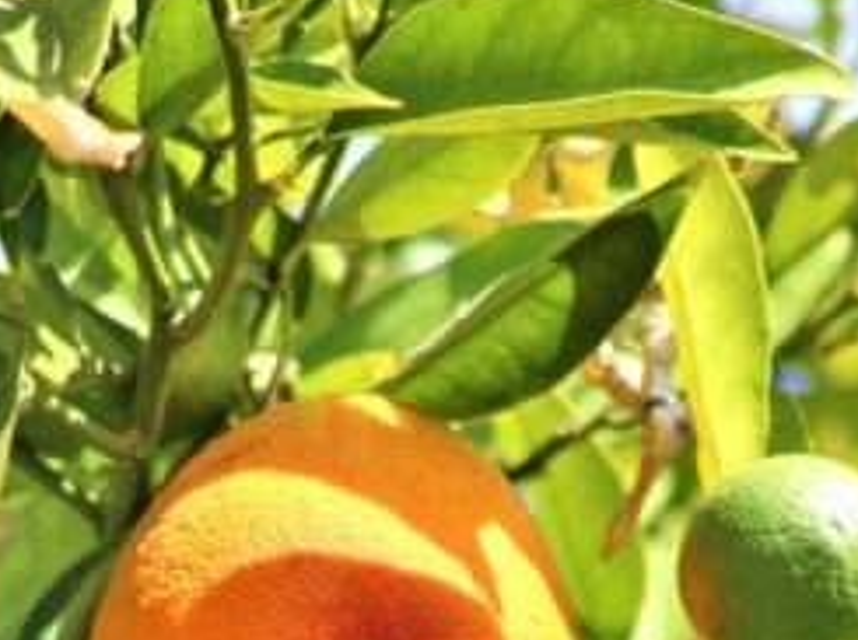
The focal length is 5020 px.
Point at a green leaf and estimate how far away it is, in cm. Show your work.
Position in the image: (576, 57)
Edge pixels: (365, 57), (849, 78)
Size in the image = √((849 − 365)² + (78 − 57)²) = 484 px
Real size ≈ 7.0 cm
Depth = focal length × real size ÷ size in the image = 5020 × 7.0 ÷ 484 = 72.6 cm
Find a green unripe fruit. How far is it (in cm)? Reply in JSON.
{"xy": [796, 571], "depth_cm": 71.5}
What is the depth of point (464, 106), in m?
0.74
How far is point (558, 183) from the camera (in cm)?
90.1
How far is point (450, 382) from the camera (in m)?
0.77
